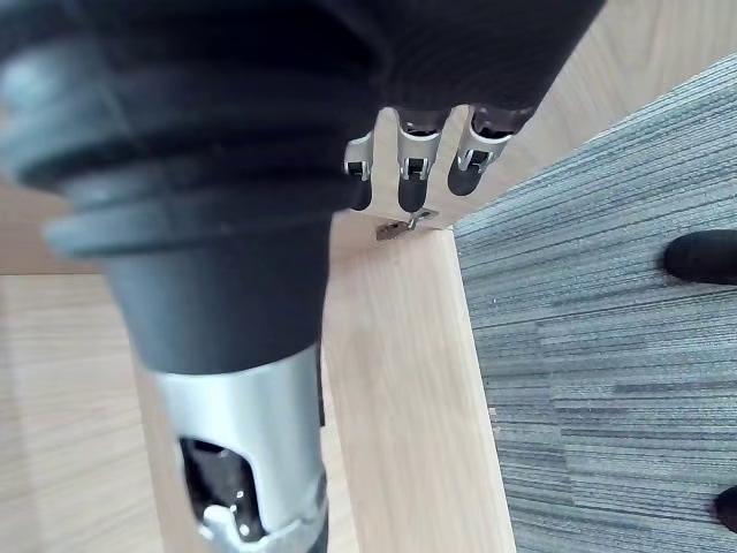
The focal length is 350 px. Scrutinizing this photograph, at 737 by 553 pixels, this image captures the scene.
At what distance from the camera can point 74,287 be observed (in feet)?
1.562

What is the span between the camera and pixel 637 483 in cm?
50.6

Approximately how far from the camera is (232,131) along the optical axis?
4.1 cm

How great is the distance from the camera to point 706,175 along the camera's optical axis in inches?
17.33

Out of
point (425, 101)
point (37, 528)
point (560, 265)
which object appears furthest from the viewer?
point (560, 265)

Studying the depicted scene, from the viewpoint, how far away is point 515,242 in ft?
1.982

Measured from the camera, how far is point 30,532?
0.395m

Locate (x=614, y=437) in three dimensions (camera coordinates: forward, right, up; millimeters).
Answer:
(522, 389, -226)

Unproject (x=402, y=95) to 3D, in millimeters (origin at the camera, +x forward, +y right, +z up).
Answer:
(68, 9, 38)

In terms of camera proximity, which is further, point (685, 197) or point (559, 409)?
point (559, 409)

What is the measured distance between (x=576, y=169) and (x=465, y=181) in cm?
45.2

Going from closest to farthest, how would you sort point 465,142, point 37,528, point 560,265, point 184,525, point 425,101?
point 425,101
point 465,142
point 37,528
point 184,525
point 560,265

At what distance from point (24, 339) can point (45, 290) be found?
0.214 ft

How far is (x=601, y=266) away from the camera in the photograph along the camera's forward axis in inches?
20.66

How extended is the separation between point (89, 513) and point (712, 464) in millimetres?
827

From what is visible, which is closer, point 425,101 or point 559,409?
point 425,101

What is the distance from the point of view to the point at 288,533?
60 mm

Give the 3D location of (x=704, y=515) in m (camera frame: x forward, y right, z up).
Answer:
(0.453, 0.473, -0.311)

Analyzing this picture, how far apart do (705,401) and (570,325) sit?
18.5 cm

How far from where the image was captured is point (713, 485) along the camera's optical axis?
0.447m

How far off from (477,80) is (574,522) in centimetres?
73.4

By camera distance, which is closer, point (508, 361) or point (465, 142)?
point (465, 142)

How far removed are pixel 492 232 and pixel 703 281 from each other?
0.961 ft
